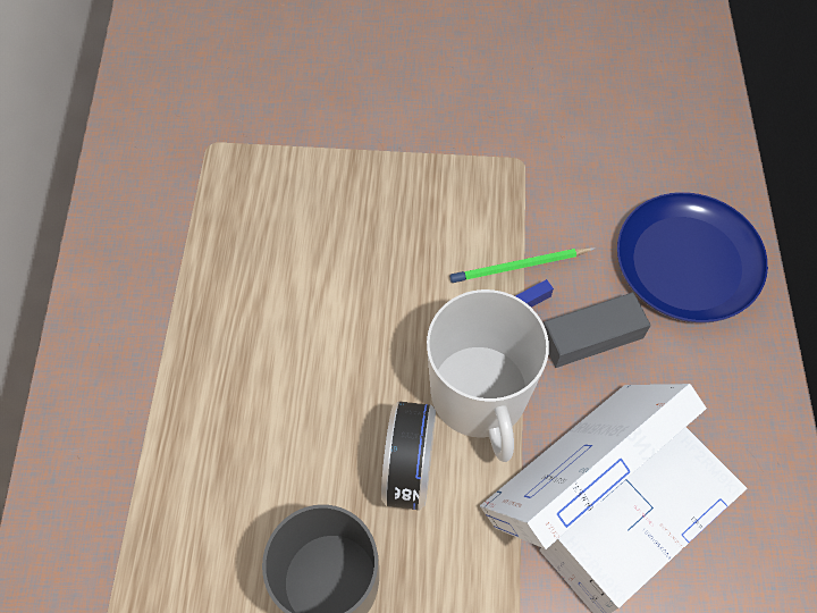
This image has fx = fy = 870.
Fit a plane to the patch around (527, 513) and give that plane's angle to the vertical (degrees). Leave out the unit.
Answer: 26
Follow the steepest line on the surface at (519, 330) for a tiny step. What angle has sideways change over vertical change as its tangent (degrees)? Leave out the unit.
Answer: 3
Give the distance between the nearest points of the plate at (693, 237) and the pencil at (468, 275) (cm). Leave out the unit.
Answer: 2.1
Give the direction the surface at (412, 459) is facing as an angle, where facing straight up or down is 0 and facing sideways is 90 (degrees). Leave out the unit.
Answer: 20
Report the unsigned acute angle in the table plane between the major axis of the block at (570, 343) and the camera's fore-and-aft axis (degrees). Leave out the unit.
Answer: 72
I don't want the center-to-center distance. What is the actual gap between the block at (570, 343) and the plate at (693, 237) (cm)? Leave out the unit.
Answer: 0.8
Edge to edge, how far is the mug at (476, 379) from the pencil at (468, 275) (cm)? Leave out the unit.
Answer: 6.6
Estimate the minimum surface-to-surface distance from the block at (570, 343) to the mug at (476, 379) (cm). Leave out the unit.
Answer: 2.8
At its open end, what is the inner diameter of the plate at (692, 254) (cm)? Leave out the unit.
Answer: 13.7
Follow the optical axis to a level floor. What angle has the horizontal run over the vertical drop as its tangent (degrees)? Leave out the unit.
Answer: 26
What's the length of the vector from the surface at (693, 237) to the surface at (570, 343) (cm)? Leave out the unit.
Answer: 18.6
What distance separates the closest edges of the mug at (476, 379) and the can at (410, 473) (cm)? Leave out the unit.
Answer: 0.8
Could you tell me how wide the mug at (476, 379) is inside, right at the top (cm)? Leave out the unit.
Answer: 9.2
